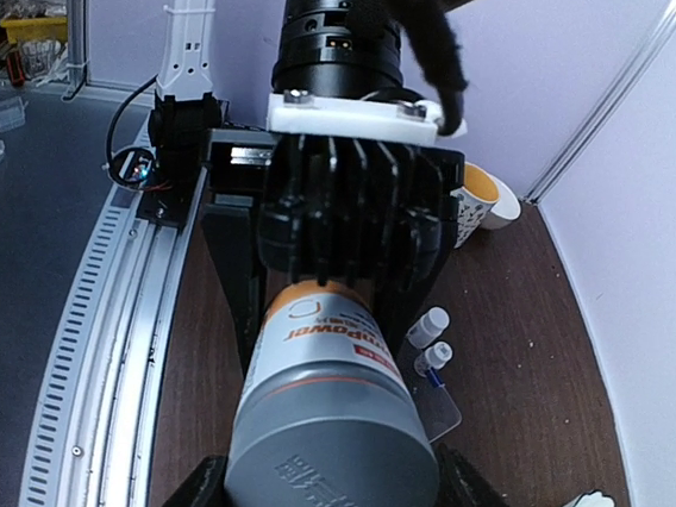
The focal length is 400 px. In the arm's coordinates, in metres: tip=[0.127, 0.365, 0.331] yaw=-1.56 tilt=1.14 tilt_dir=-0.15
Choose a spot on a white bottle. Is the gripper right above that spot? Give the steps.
White bottle: pixel (434, 358)
Spot straight below the gripper: (332, 473)
Offset right in the image ≈ 0.220 m
Offset up in the image ≈ 0.184 m
Image right, in the arm's axes = (cos(yaw), sin(yaw)) = (cos(-1.56), sin(-1.56)) = (0.011, -1.000)
Image up, in the arm's axes = (-sin(yaw), cos(yaw)) = (1.000, 0.011)
Move = offset right · image right + offset up · image up = 0.220 · (0.011, -1.000) + 0.184 · (1.000, 0.011) = (0.186, -0.218) m
Target = tip + move = (0.127, 0.365) + (0.186, -0.218) = (0.313, 0.147) m
Length of the move = √(0.186² + (-0.218)²) = 0.287 m
Lined up (within 0.02 m)? 0.287 ≥ 0.02, so no
